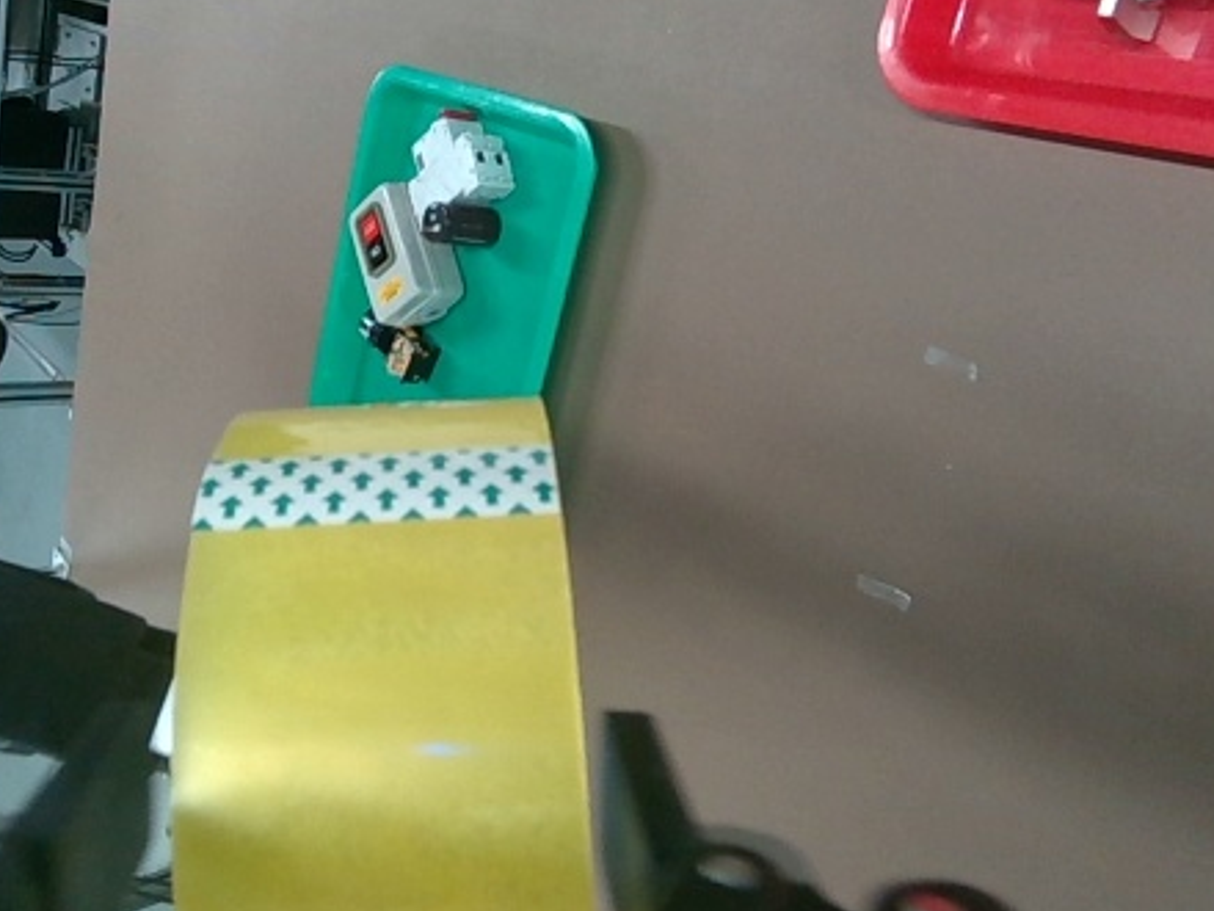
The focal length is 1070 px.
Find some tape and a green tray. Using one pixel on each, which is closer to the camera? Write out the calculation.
Tape: pixel (379, 730), depth ≈ 11.1 cm
Green tray: pixel (495, 338), depth ≈ 80.4 cm
Compare the depths: 11.1 < 80.4
Closer: tape
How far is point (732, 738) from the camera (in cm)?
65.7
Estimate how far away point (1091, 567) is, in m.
0.497
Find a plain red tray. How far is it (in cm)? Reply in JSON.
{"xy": [986, 45], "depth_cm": 52.3}
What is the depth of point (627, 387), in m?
0.716
